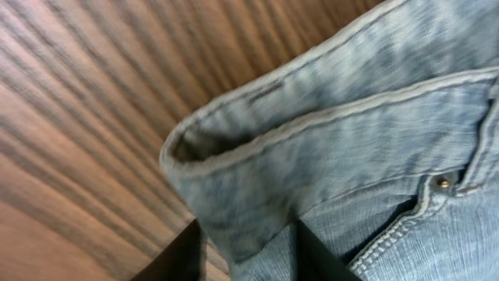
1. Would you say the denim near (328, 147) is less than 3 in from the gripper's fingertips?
yep
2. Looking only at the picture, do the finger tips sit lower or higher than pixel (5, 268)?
higher
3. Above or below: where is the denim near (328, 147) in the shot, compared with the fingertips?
above
